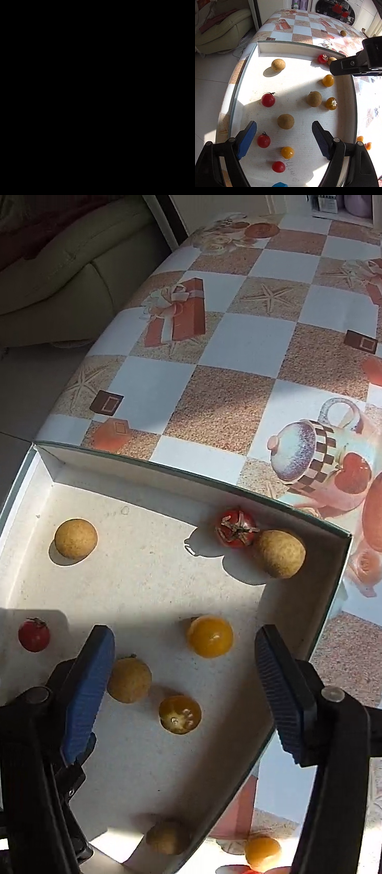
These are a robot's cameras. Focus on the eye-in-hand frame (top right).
- how far away is the red tomato @ (263, 140) from the tray @ (298, 47)
Report lengths in centimetres.
- It comes to 19.2 centimetres.
- Give me the depth of the brown fruit @ (286, 121). Report lengths in centimetres.
- Its depth is about 12.5 centimetres.
- Say the depth of the tray @ (298, 47). Report lengths in centimetres.
- Approximately 17.8 centimetres.
- Calculate the distance from the brown fruit @ (286, 121) to point (349, 110). Report lengths in centimetres.
- I get 12.6 centimetres.
- Quick one: depth of the red tomato @ (263, 140)? Report lengths in centimetres.
- Roughly 11.7 centimetres.
- What distance is point (316, 160) from the camera at? Report lengths in centimetres.
- I'd estimate 12.1 centimetres.
- What depth would a depth sensor at the camera report for point (222, 81)? Report lengths in centimetres.
- Point (222, 81) sits about 79.5 centimetres away.
